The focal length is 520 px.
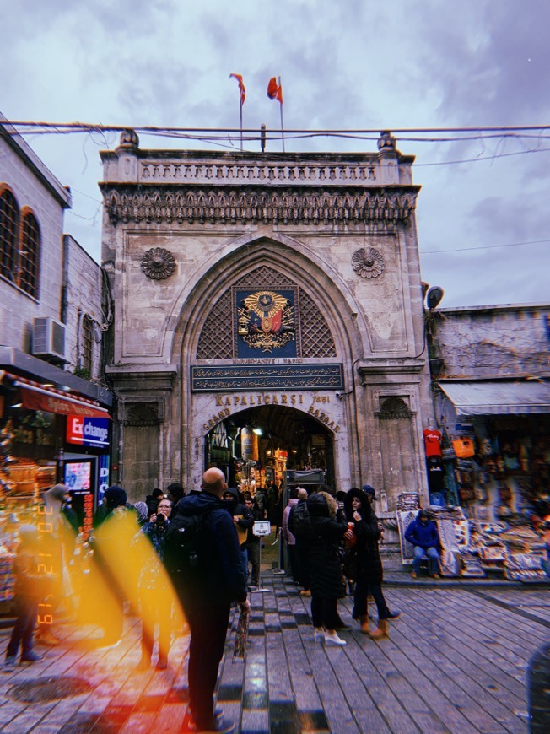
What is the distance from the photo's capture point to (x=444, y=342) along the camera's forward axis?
13.2 meters

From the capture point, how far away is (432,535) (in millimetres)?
9484

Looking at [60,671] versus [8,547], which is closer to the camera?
[60,671]

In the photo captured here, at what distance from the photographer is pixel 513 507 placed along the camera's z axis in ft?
38.6

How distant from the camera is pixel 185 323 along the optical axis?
42.5 ft

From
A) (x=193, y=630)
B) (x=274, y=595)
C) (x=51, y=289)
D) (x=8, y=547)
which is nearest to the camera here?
(x=193, y=630)

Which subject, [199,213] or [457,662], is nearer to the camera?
[457,662]

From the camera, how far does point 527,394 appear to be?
39.7ft

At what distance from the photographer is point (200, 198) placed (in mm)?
13070

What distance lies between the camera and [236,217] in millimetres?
13250

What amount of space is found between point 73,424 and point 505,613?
7794 millimetres

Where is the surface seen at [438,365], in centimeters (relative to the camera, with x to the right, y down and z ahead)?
(405, -3, 1303)

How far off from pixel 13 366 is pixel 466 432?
9.79 meters

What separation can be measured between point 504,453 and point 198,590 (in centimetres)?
1009

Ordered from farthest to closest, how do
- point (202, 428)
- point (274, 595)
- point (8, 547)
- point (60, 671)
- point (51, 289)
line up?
point (202, 428), point (51, 289), point (274, 595), point (8, 547), point (60, 671)

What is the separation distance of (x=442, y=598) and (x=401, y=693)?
408cm

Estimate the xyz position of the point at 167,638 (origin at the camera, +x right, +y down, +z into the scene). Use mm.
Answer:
(-1092, 2754, 5328)

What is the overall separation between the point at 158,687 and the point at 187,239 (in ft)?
34.6

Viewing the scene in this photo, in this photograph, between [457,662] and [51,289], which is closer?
[457,662]

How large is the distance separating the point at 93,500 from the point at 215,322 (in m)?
5.09

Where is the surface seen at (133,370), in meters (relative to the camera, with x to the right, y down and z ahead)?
(-3.29, 0.09, 12.20)

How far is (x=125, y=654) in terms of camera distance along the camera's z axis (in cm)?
552

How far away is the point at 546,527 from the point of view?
977cm
